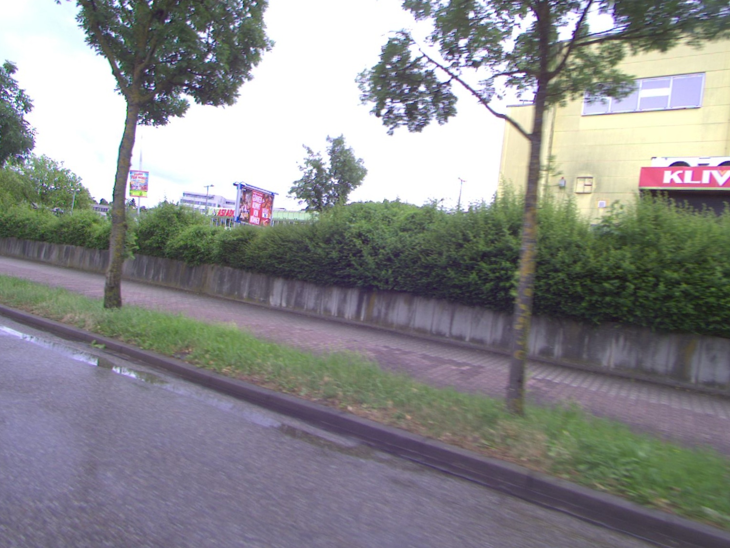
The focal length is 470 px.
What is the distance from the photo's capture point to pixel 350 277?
41.9 ft

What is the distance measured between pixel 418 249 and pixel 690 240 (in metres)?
5.49

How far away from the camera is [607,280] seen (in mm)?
9246

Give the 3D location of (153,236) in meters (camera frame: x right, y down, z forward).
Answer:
(-7.69, -1.29, 17.32)

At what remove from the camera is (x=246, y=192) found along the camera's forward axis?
37062mm

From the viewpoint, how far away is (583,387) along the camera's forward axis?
768 cm

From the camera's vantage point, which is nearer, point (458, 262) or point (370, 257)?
point (458, 262)

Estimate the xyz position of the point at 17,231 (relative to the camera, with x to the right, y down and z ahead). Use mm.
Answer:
(-16973, -2012, 23311)

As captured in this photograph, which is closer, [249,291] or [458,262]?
[458,262]

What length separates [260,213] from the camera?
38.5m

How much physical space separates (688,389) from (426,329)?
545 cm

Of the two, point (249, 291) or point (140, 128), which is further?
point (249, 291)

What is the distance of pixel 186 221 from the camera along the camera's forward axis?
17.4 m

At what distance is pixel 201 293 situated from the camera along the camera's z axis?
52.7 feet

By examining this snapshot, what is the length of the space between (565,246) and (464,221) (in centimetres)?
241

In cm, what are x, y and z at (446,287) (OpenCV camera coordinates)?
(195, 31, 1121)

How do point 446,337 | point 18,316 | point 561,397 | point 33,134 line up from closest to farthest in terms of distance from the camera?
point 561,397
point 18,316
point 446,337
point 33,134

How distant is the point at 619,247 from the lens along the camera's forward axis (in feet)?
31.1

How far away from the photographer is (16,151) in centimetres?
1411

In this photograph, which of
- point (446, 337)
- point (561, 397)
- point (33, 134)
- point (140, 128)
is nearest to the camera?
point (561, 397)

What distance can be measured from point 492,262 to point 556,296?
1.51 meters

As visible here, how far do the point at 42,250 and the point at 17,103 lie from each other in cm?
946

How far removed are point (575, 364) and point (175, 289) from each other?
42.4 ft
